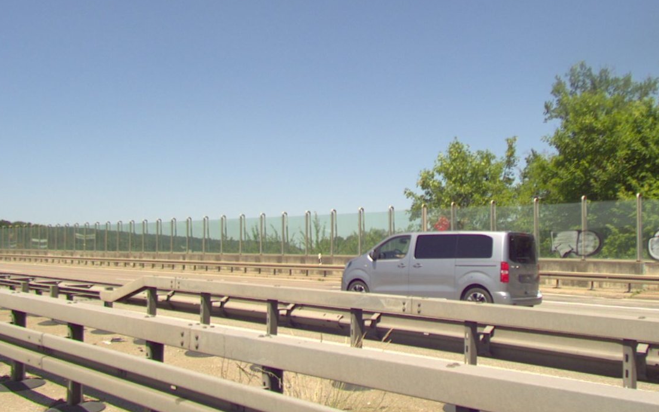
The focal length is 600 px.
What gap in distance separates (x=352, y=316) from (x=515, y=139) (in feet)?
94.3

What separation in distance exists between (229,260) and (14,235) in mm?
37108

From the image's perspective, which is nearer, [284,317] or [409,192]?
[284,317]

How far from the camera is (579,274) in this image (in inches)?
429

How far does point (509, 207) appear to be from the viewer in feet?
99.5

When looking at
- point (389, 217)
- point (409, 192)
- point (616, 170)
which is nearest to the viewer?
point (616, 170)

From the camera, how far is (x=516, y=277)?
11.7 meters

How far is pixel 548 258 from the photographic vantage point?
11397mm

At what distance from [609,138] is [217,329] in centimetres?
2136

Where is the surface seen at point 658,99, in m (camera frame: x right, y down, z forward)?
(14.13, -4.42, 25.36)

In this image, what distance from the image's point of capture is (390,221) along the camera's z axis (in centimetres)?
3003

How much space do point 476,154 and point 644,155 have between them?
1180 centimetres

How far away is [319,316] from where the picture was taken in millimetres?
6779

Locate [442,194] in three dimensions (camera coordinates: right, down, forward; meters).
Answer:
(6.20, -0.61, 32.49)

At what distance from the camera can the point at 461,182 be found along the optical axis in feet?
105

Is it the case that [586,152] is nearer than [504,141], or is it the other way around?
[586,152]

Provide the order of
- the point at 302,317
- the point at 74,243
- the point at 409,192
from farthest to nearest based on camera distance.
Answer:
the point at 74,243 → the point at 409,192 → the point at 302,317

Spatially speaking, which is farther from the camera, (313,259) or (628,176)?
(313,259)

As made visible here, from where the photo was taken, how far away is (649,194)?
24.2m

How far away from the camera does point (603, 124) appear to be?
25533mm

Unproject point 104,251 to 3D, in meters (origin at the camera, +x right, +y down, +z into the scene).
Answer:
(-18.76, 3.75, 50.29)

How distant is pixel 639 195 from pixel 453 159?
11.0m

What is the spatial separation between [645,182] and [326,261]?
16.1m
